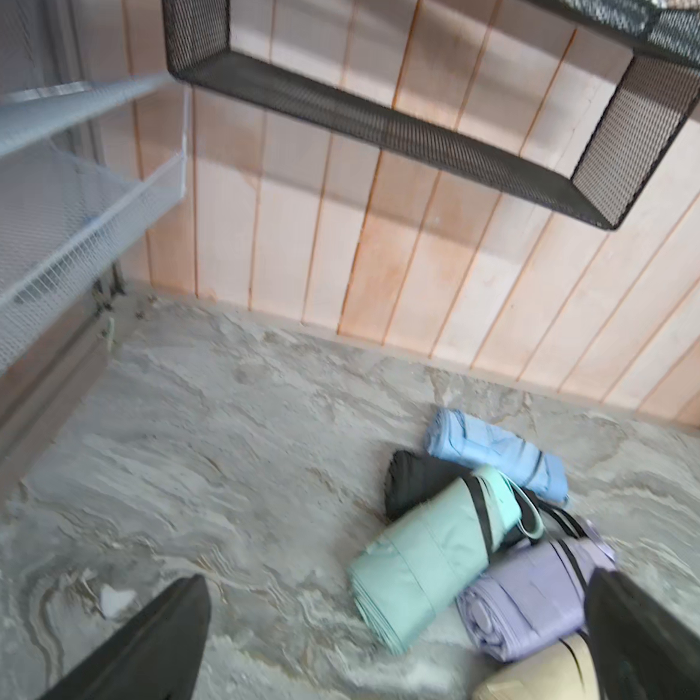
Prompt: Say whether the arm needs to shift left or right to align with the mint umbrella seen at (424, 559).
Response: From what I can see, right.

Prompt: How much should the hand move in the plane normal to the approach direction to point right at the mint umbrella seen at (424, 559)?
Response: Move 2.0 cm to the right and 17.7 cm down.

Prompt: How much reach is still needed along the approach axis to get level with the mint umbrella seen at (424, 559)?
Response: 14.8 cm or so.

